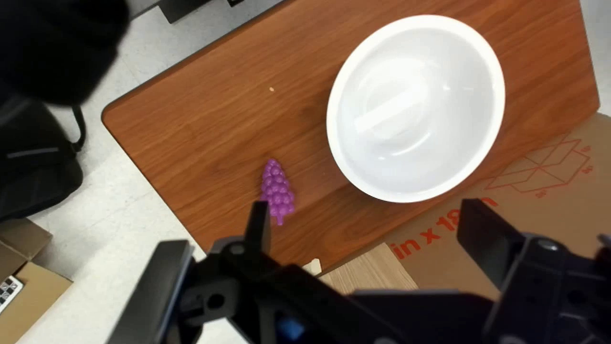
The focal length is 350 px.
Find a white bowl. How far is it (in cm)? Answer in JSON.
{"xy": [416, 99], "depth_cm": 44.5}
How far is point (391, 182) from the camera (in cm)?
43.3
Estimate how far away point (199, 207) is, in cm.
45.1
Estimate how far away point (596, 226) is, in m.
0.405
